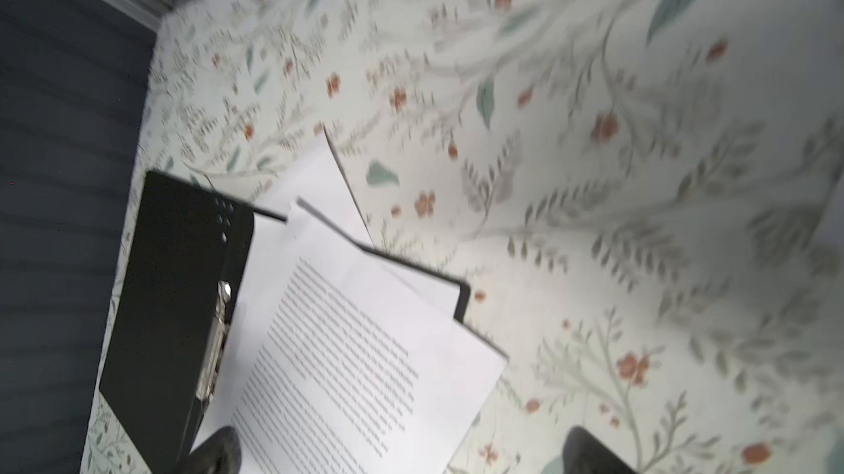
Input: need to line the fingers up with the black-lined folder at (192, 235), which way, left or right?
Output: left
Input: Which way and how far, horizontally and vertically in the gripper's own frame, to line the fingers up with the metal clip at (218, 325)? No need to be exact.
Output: left: 7 in, then down: 4 in
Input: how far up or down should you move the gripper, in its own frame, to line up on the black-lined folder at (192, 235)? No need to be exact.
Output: down: 2 in
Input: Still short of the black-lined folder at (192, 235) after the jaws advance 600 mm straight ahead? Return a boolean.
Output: false
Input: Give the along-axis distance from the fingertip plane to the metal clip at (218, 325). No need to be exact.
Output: 7 in
